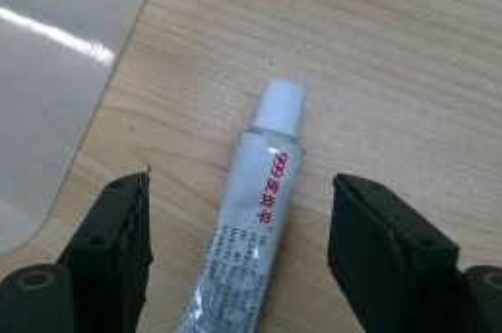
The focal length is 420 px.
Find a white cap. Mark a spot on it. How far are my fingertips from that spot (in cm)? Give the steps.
Where the fingertips would meet: pixel (238, 202), depth ≈ 11.2 cm
White cap: pixel (278, 117), depth ≈ 13.1 cm
Ahead = object depth − fingertip depth = 13.1 − 11.2 = 1.9 cm
Right of the fingertips ≈ 1.4 cm
Down from the fingertips ≈ -2.5 cm
Straight-line distance = √(ahead² + right² + down²) = √(1.9² + 1.4² + (-2.5)²) = 3.4 cm
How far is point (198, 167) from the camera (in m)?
0.150
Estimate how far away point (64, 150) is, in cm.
15.5
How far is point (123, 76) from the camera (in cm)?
15.4
